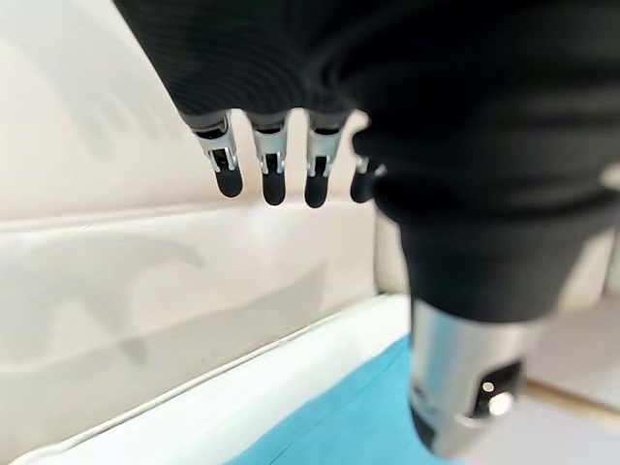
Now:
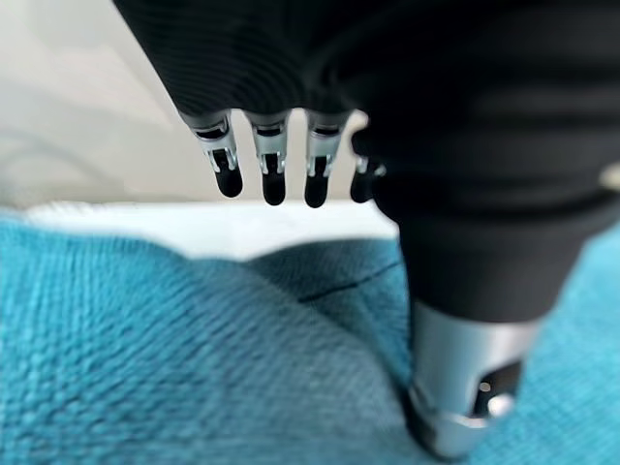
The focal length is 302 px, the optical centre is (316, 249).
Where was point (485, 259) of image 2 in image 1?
on the gripper
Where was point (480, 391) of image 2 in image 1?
on the gripper
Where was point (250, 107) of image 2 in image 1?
on the gripper
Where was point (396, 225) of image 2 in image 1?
on the gripper
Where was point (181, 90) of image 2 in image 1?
on the gripper
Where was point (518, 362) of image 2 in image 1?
on the gripper
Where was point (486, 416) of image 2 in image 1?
on the gripper
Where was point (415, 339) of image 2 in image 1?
on the gripper
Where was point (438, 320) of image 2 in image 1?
on the gripper
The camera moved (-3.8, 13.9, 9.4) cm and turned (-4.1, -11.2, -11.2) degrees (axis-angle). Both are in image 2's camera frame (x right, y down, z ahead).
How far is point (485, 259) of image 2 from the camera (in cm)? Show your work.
In image 1: it moves with the camera, so can't triangulate
Depth ≈ 5.7 cm
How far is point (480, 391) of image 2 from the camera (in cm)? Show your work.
In image 1: it moves with the camera, so can't triangulate
Depth ≈ 7.3 cm
